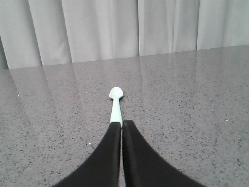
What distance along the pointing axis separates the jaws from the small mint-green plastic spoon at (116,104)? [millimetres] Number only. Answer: 245
